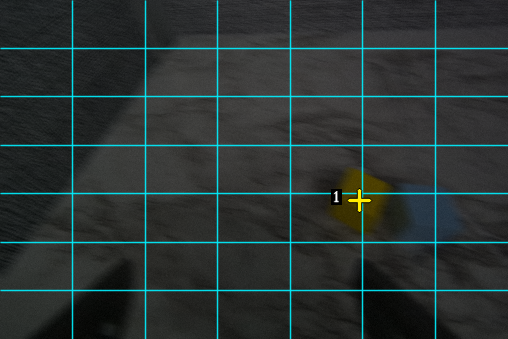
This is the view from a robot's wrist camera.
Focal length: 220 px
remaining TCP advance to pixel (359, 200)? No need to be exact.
~6cm
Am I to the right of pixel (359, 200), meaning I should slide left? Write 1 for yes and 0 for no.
0
